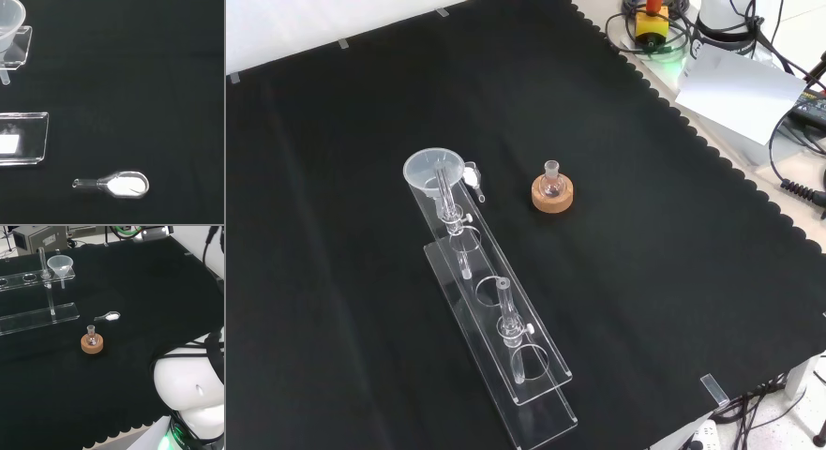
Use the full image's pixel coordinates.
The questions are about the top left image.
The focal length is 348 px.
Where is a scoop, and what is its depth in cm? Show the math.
Pixel: (116, 185)
Edge pixels: (72, 184), (148, 184)
Apparent size = 148 − 72 = 76 px
Physical size ≈ 10.9 cm
Depth = focal length × physical size ÷ apparent size = 348 × 10.9 ÷ 76 = 49.9 cm
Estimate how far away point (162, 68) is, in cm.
69.0
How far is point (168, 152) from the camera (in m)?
0.546
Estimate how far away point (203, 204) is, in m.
0.487
